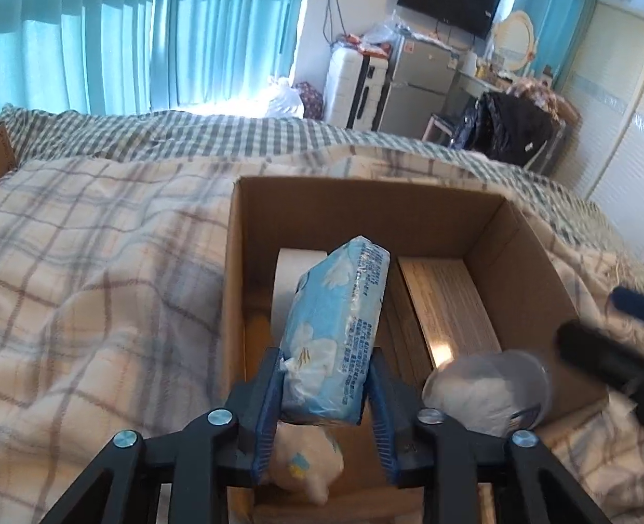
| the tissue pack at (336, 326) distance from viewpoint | 10.7 cm |
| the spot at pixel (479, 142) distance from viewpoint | 124.1 cm |
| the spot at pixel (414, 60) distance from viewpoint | 155.5 cm |
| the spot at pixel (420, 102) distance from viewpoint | 174.3 cm |
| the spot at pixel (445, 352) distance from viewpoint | 21.7 cm |
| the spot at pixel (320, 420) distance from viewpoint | 9.6 cm |
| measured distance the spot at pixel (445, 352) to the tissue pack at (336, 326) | 14.6 cm |
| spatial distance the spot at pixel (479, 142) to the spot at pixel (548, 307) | 131.6 cm |
